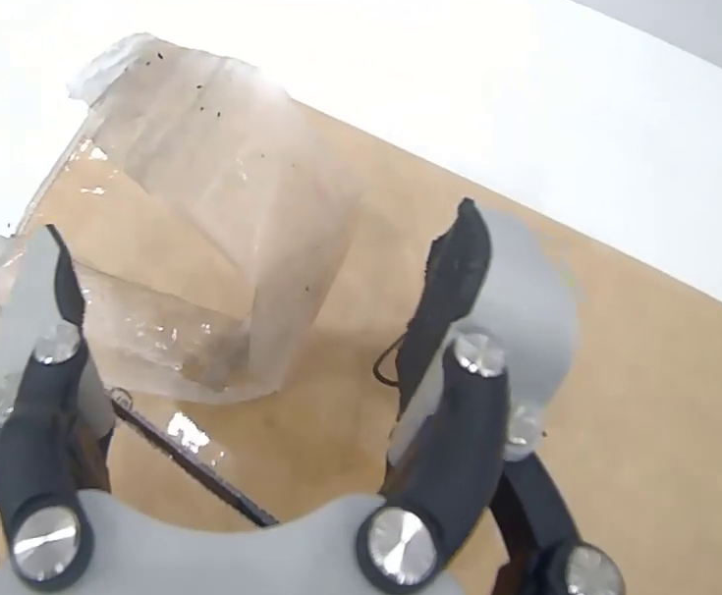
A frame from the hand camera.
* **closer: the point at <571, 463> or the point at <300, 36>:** The point at <571, 463>.
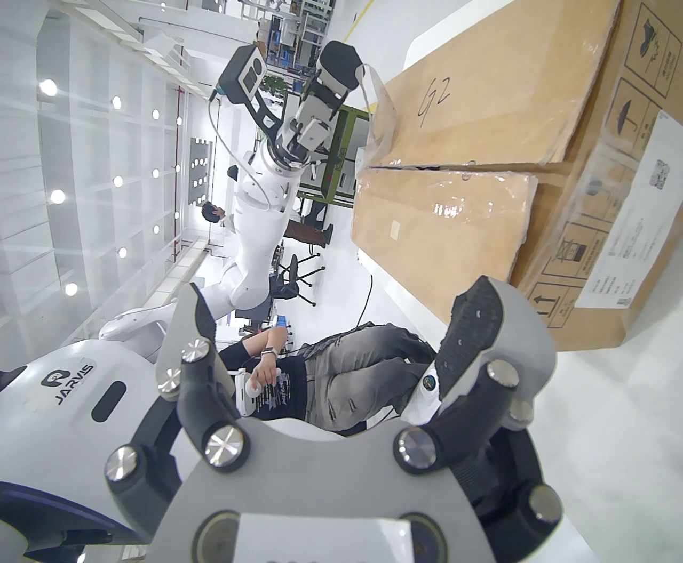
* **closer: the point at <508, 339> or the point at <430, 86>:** The point at <508, 339>.
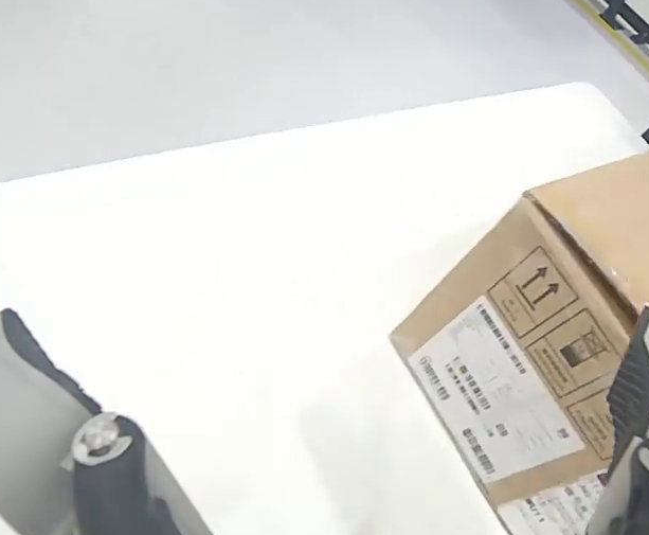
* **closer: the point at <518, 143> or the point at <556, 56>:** The point at <518, 143>.
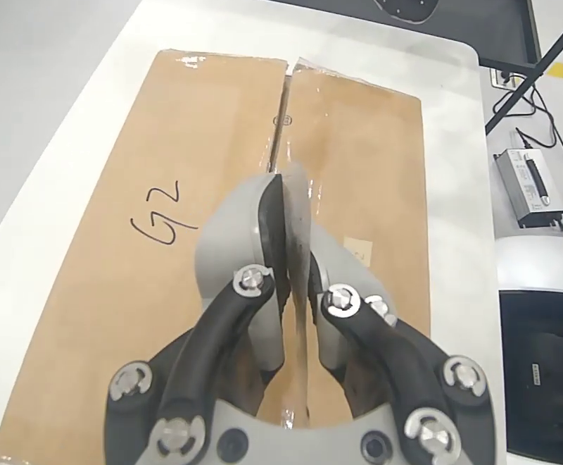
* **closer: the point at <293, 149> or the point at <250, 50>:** The point at <293, 149>.
